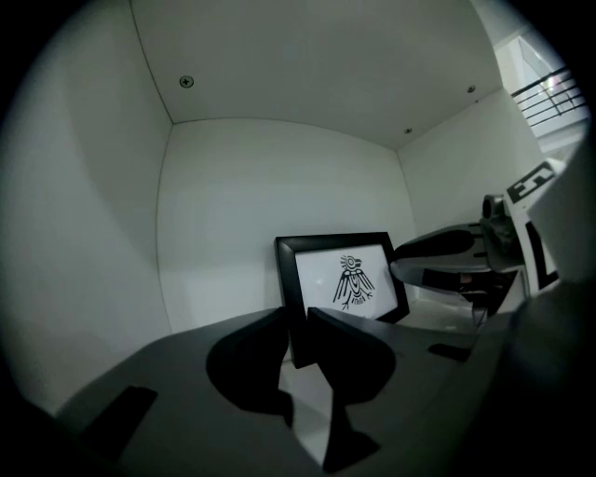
distance from camera to pixel x=187, y=209 (centimeters)? Tell me briefly. Answer: The camera sees pixel x=187, y=209 at a depth of 12.3cm.
At what distance from the camera does pixel x=341, y=278 appear (centimeters)? Tell me briefly. Answer: In this image, the depth of pixel x=341, y=278 is roughly 13.1cm.
Who's farther from the camera here, pixel x=394, y=163 or pixel x=206, y=232? Tell me briefly. Answer: Of pixel x=394, y=163 and pixel x=206, y=232, the camera is farther from pixel x=394, y=163.
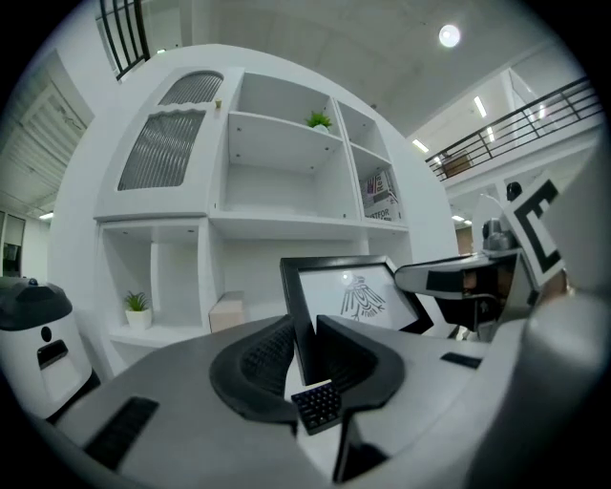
distance from camera to pixel x=352, y=118 (centimeters)? Tell me briefly. Answer: The camera sees pixel x=352, y=118 at a depth of 60.0cm.
At what distance from the camera does pixel x=306, y=255 appear (centimeters)? Tell me briefly. Answer: In this image, the depth of pixel x=306, y=255 is roughly 64.4cm.
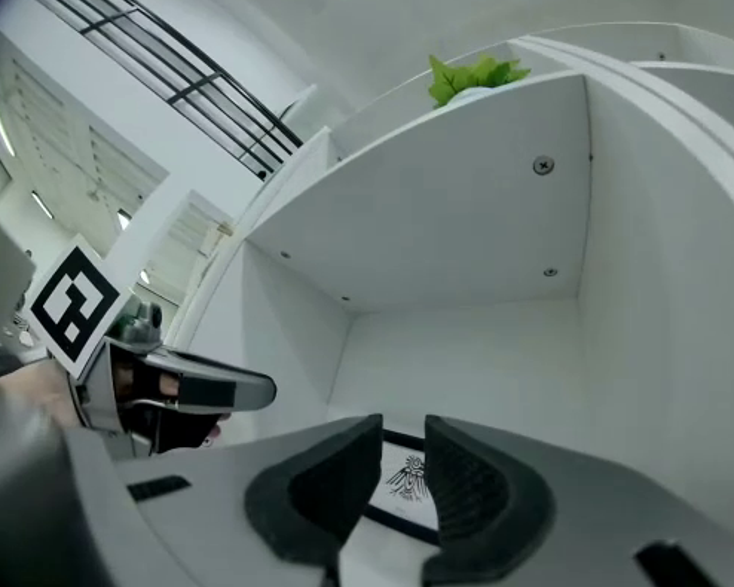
distance from camera to pixel x=474, y=242 (centimeters)? Tell me briefly. Answer: The camera sees pixel x=474, y=242 at a depth of 20.0cm.
At what distance from the camera does pixel x=450, y=302 appear (centimeters)? Tell me briefly. Answer: In this image, the depth of pixel x=450, y=302 is roughly 30.8cm.
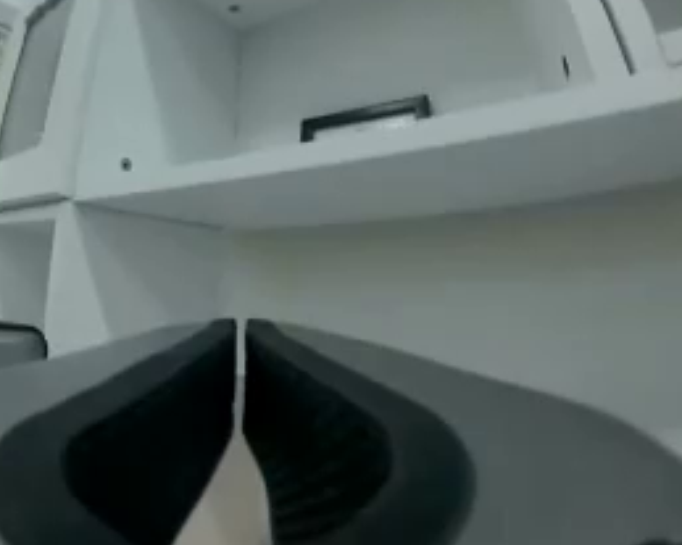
distance from camera to pixel x=472, y=138 (centimeters)? Tell me briefly. Answer: The camera sees pixel x=472, y=138 at a depth of 17.5cm.
At what distance from the camera does pixel x=77, y=25 appear (centimeters)? Tell me briefly. Answer: In this image, the depth of pixel x=77, y=25 is roughly 30.6cm.
